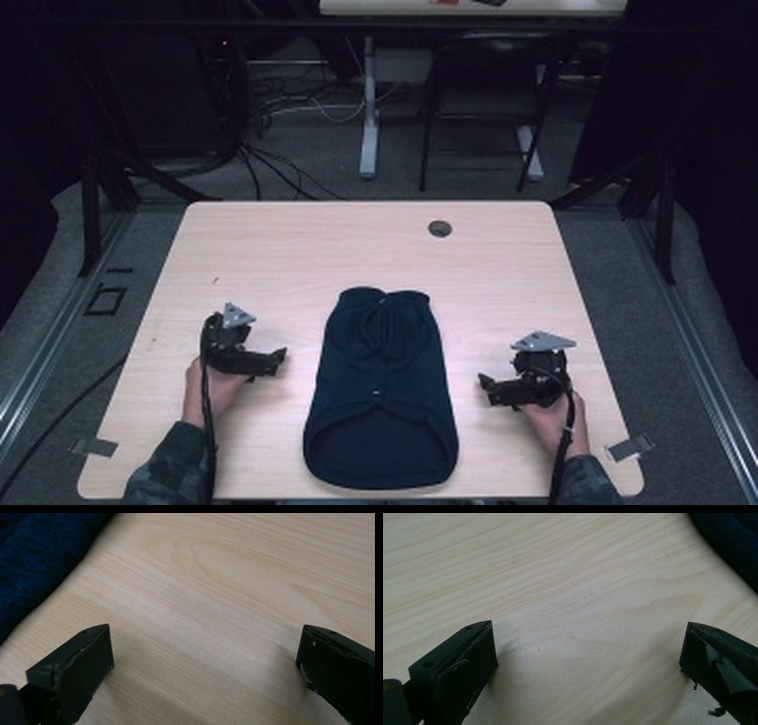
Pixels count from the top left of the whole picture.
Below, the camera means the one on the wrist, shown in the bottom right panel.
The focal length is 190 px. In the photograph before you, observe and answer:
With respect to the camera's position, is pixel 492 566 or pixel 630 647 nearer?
pixel 630 647

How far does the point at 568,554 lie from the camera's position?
131 millimetres

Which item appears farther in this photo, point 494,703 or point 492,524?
point 492,524

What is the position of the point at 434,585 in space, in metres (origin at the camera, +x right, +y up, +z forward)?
(-0.086, 0.022, 0.121)

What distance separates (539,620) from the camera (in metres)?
0.110

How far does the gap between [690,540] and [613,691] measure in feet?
0.399

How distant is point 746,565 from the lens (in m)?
0.120

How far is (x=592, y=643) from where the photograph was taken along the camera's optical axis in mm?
104

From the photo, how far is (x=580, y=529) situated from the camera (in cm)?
14.3

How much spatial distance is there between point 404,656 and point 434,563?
2.51 inches

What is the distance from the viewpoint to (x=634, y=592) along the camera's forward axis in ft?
0.386

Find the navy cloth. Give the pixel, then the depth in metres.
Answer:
(732, 540), 0.124 metres

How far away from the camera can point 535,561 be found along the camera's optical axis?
0.129 meters

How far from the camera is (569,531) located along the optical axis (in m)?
0.141

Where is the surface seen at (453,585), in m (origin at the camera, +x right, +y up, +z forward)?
(-0.074, 0.021, 0.120)

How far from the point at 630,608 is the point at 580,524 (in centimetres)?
7.7

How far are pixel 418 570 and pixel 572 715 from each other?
0.132 metres

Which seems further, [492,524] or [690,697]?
[492,524]
